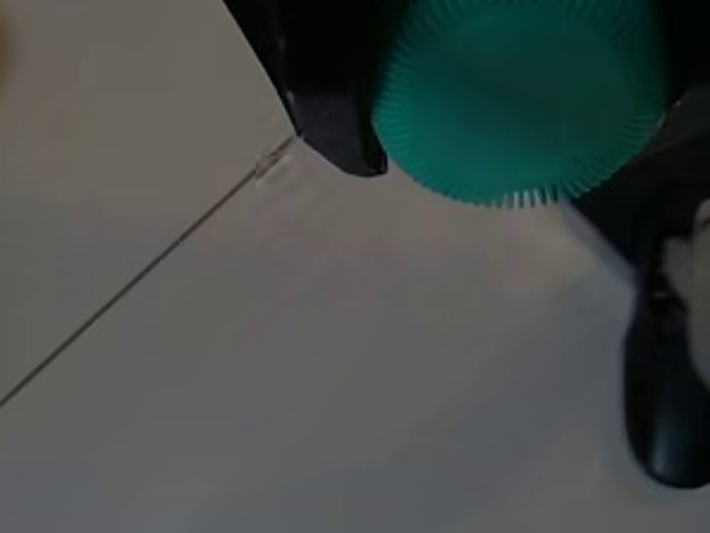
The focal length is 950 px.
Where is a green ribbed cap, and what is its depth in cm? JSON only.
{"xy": [522, 89], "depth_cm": 8.1}
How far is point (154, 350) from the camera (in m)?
0.582
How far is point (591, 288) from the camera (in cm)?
58.8
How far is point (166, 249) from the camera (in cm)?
60.4
